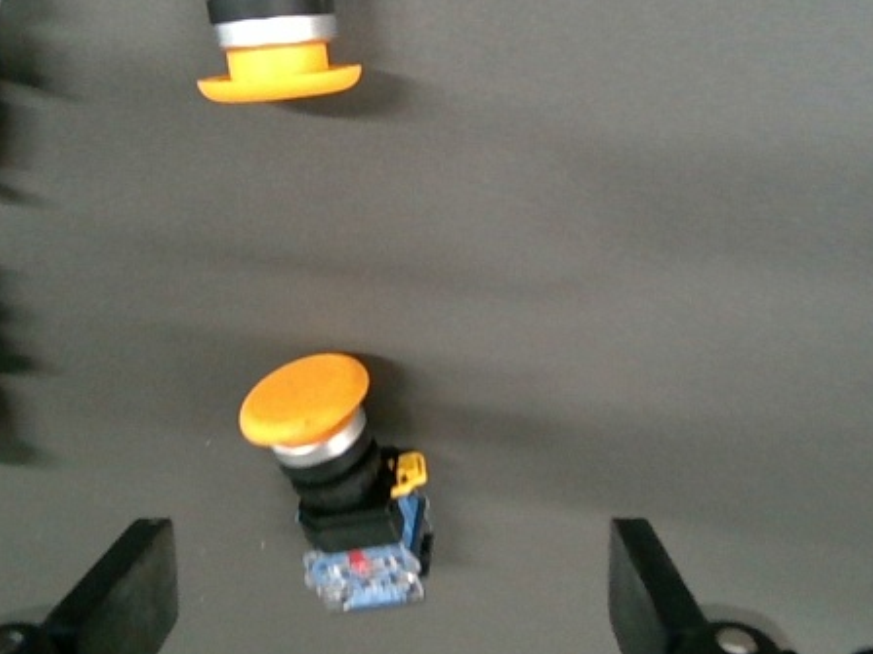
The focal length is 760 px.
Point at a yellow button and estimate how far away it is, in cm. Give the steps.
Pixel: (307, 399)
Endpoints: (245, 400), (364, 400)
Span in pixels = 364 - 245 = 119 px
Physical span ≈ 3.6 cm
Distance = focal length * physical span / span in pixels = 760 * 3.6 / 119 = 23.0 cm
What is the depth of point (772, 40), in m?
0.19
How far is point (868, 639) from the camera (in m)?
0.26
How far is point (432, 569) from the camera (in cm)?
26.8
